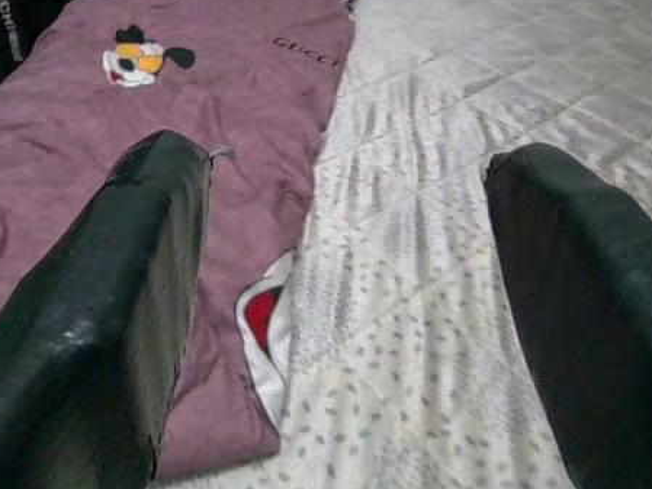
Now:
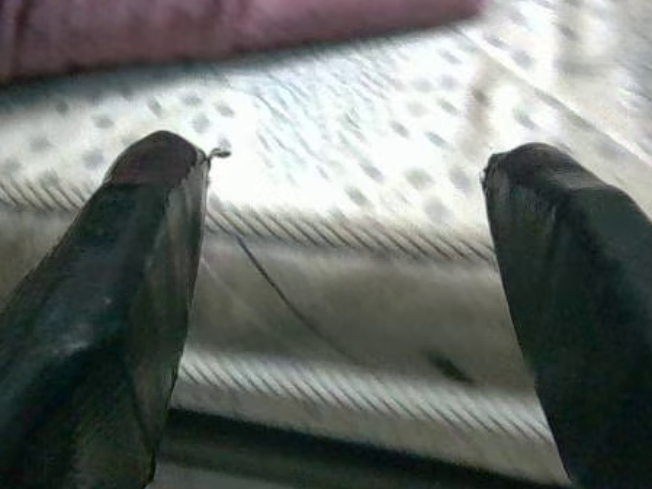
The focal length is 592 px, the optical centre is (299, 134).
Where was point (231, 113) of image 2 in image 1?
out of view
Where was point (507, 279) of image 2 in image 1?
on the gripper
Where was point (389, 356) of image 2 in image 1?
out of view
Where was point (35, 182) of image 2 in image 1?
out of view
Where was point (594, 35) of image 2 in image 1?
[344, 467]
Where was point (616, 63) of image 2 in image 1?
out of view
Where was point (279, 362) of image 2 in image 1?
out of view
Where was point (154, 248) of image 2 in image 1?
on the gripper
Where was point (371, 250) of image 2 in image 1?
out of view
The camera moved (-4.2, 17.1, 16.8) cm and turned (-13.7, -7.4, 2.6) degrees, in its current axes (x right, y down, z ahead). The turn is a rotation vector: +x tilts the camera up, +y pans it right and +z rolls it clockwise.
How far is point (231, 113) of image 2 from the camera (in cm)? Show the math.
Same point in image 1: out of view, so can't triangulate
Depth ≈ 25.9 cm
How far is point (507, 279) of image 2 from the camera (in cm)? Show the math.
Same point in image 1: it moves with the camera, so can't triangulate
Depth ≈ 9.5 cm
